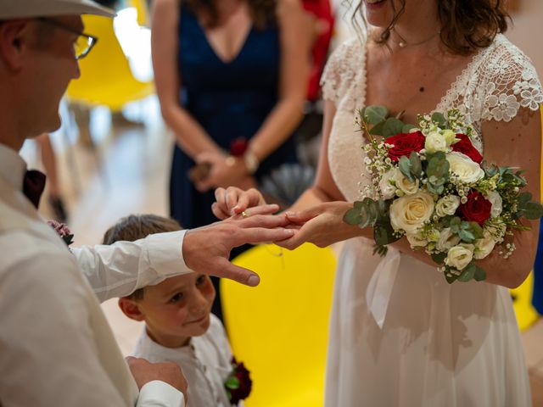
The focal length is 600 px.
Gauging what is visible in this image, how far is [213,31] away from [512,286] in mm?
1653

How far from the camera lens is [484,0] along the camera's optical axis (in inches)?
51.7

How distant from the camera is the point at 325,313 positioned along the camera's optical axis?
1.98 meters

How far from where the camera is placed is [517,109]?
119cm

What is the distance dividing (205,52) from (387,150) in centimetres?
144

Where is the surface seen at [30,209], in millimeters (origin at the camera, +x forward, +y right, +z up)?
(857, -344, -9)

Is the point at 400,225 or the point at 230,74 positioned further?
the point at 230,74

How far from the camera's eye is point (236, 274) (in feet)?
3.98

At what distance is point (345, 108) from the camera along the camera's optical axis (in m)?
1.51

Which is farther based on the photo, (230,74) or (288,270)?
(230,74)

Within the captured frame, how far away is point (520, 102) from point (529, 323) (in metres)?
1.70

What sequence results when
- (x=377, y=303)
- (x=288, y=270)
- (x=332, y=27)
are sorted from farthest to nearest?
(x=332, y=27)
(x=288, y=270)
(x=377, y=303)

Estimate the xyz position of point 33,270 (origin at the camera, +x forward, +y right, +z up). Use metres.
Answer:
(0.76, -0.30, -0.09)

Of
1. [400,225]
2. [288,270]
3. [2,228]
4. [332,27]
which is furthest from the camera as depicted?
[332,27]

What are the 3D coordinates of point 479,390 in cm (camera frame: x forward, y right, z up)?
(142, 49, -44)

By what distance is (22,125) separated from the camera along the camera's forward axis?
895mm

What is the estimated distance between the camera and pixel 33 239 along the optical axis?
0.80 metres

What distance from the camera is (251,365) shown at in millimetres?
1838

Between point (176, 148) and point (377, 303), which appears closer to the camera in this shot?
point (377, 303)

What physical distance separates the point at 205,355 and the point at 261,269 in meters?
0.35

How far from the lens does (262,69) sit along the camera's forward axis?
249 cm

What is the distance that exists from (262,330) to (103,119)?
5.21 metres

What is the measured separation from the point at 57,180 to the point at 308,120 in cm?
182
